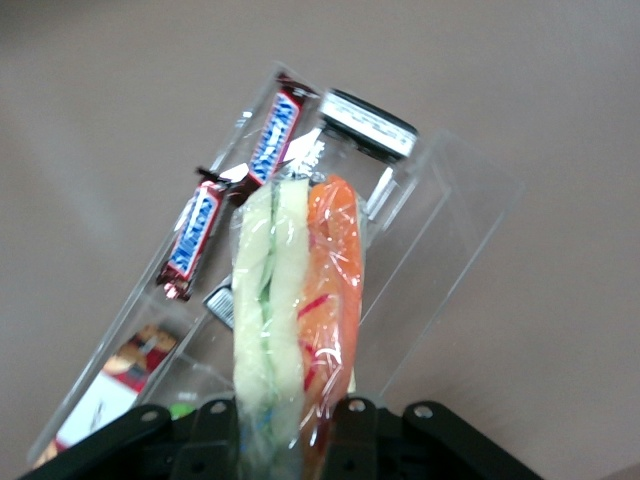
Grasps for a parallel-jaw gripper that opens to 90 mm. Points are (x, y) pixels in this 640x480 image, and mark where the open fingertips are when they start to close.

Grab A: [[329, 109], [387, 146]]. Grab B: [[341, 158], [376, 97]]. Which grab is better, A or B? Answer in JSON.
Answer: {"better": "B", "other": "too_narrow"}

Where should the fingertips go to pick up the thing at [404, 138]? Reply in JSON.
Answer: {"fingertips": [[349, 161], [377, 102]]}

